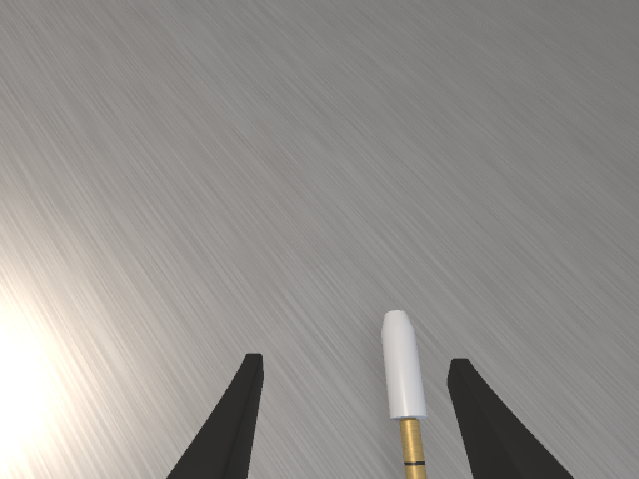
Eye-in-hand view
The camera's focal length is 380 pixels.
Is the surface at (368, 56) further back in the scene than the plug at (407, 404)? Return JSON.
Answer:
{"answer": true}
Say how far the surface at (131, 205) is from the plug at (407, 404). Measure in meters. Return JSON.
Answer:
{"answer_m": 0.12}
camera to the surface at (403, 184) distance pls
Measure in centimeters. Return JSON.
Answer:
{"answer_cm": 19}
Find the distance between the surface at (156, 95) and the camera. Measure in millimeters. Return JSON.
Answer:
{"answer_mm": 180}
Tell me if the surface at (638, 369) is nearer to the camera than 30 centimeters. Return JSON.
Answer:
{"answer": true}
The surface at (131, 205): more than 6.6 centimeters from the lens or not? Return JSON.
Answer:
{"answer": true}
